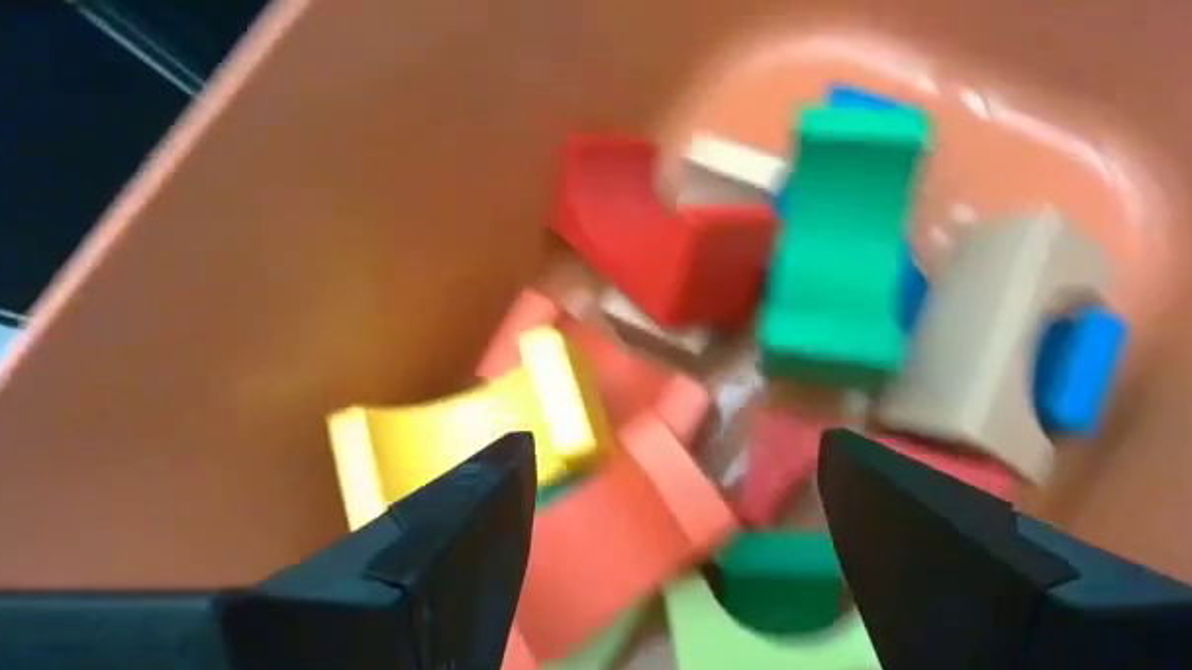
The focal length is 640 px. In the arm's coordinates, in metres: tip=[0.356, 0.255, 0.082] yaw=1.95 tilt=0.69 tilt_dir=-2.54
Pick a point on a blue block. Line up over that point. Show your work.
Blue block: pixel (1087, 335)
Spot straight below the gripper: (689, 486)
Gap right in the picture ≈ 0.091 m
Gap up in the picture ≈ 0.034 m
Picture right, in the arm's axes = (cos(yaw), sin(yaw)) = (cos(1.95), sin(1.95)) = (-0.370, 0.929)
Picture up, in the arm's axes = (-sin(yaw), cos(yaw)) = (-0.929, -0.370)
Move = gap right × picture right + gap up × picture up = 0.091 × (-0.370, 0.929) + 0.034 × (-0.929, -0.370) = (-0.065, 0.072) m
Target = tip + move = (0.356, 0.255) + (-0.065, 0.072) = (0.291, 0.327) m
Length of the move = √((-0.065)² + 0.072²) = 0.097 m
Already lined up (within 0.02 m)? 0.097 ≥ 0.02, so no
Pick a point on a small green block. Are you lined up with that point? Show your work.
Small green block: pixel (777, 565)
Spot straight below the gripper: (689, 486)
Gap right in the picture ≈ 0.017 m
Gap up in the picture ≈ -0.016 m
Picture right, in the arm's axes = (cos(yaw), sin(yaw)) = (cos(1.95), sin(1.95)) = (-0.370, 0.929)
Picture up, in the arm's axes = (-sin(yaw), cos(yaw)) = (-0.929, -0.370)
Move = gap right × picture right + gap up × picture up = 0.017 × (-0.370, 0.929) + (-0.016) × (-0.929, -0.370) = (0.009, 0.022) m
Target = tip + move = (0.356, 0.255) + (0.009, 0.022) = (0.365, 0.277) m
Length of the move = √(0.009² + 0.022²) = 0.024 m
Lined up (within 0.02 m)? 0.024 ≥ 0.02, so no
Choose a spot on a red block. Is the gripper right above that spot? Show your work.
Red block: pixel (685, 255)
Spot straight below the gripper: (689, 486)
Gap right in the picture ≈ 0.001 m
Gap up in the picture ≈ 0.053 m
Picture right, in the arm's axes = (cos(yaw), sin(yaw)) = (cos(1.95), sin(1.95)) = (-0.370, 0.929)
Picture up, in the arm's axes = (-sin(yaw), cos(yaw)) = (-0.929, -0.370)
Move = gap right × picture right + gap up × picture up = 0.001 × (-0.370, 0.929) + 0.053 × (-0.929, -0.370) = (-0.050, -0.019) m
Target = tip + move = (0.356, 0.255) + (-0.050, -0.019) = (0.306, 0.236) m
Length of the move = √((-0.050)² + (-0.019)²) = 0.053 m
Lined up (within 0.02 m)? 0.053 ≥ 0.02, so no
